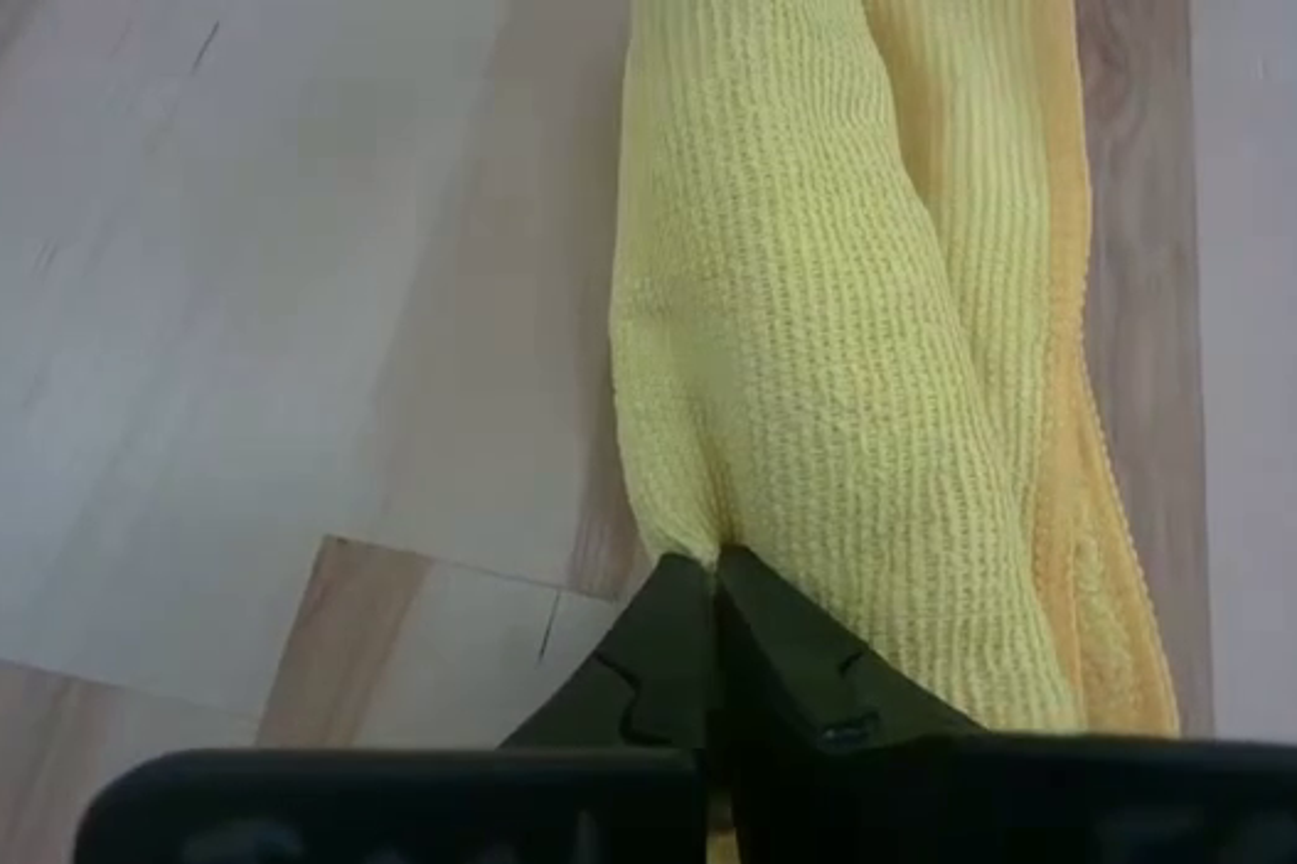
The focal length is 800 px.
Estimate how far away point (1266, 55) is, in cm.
13.9
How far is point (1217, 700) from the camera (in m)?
0.106
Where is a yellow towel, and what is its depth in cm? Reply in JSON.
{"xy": [862, 422], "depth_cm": 9.4}
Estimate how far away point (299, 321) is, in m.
0.110
